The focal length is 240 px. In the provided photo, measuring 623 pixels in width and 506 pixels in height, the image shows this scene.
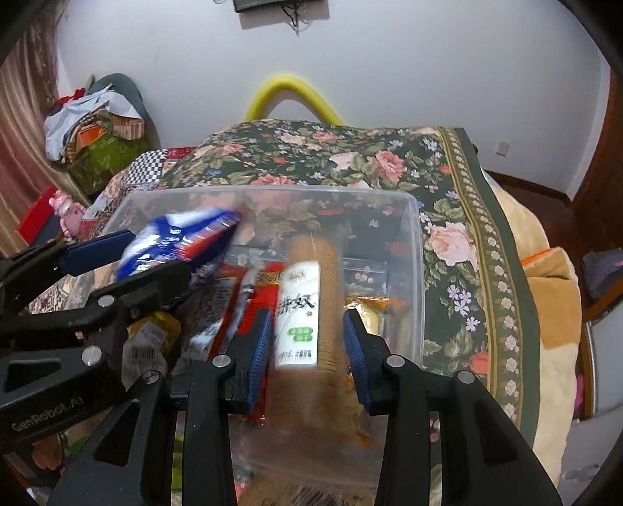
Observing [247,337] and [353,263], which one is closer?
[247,337]

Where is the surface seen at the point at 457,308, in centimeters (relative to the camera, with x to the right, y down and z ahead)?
(12.3, 4.1, 16.3)

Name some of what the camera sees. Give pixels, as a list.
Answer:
- clear bin (412, 249)
- biscuit roll (307, 307)
- gold packet (365, 311)
- yellow hoop (284, 82)

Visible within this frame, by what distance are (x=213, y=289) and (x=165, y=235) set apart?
0.07 m

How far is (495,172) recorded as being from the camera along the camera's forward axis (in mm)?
1087

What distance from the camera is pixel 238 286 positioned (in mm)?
166

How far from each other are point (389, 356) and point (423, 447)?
0.04 metres

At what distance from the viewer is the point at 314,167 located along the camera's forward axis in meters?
0.33

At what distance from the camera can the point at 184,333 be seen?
0.486ft

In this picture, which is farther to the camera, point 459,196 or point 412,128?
point 412,128

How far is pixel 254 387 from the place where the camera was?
0.07 meters

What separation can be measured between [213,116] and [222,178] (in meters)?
1.16

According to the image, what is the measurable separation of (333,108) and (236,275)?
1169mm

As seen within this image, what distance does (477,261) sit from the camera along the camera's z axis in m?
0.18

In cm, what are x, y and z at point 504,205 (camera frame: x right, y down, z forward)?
(25.7, -6.8, 22.5)

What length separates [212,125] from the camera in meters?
1.17

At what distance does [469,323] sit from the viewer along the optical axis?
0.15 m

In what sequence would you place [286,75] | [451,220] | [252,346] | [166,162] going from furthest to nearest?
[286,75]
[166,162]
[451,220]
[252,346]
